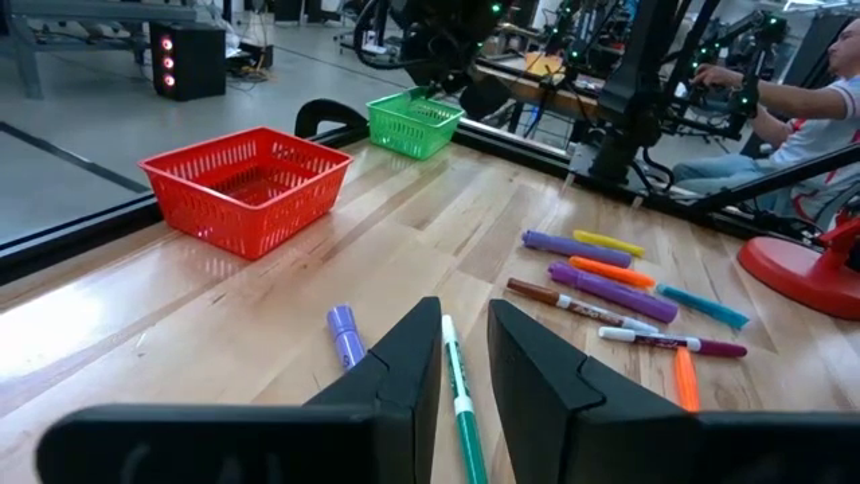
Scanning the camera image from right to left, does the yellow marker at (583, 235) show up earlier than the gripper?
Yes
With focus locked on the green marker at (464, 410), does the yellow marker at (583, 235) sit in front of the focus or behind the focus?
Behind the focus
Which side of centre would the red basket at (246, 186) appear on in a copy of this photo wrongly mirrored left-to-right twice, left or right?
Left
